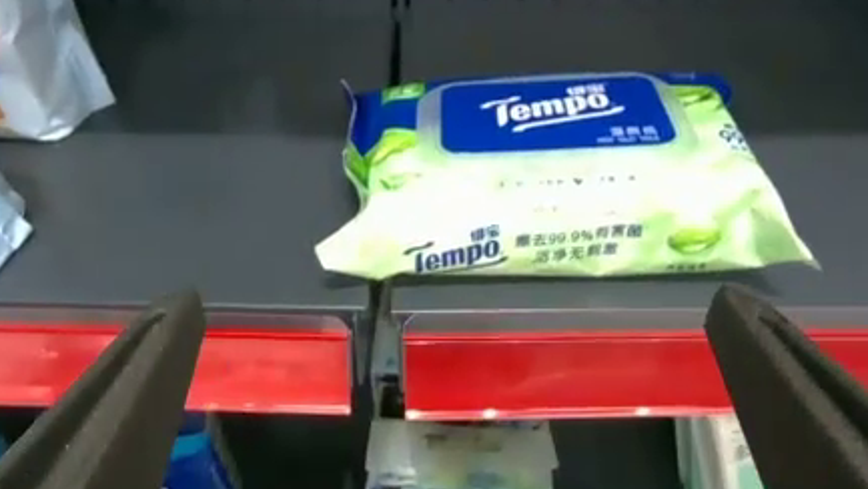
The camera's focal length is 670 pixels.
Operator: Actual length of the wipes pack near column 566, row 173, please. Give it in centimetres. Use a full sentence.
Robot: The overall length of the wipes pack near column 566, row 173 works out to 17.6 cm.
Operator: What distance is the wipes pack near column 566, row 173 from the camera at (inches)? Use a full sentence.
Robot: The range from the camera to the wipes pack near column 566, row 173 is 10.6 in.
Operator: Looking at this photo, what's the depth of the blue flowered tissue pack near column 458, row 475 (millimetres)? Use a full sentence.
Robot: The blue flowered tissue pack near column 458, row 475 has a depth from the camera of 473 mm.
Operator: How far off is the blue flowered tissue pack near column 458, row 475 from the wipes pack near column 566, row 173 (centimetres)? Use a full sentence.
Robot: Going straight from the wipes pack near column 566, row 173 to the blue flowered tissue pack near column 458, row 475 covers 26.4 cm.
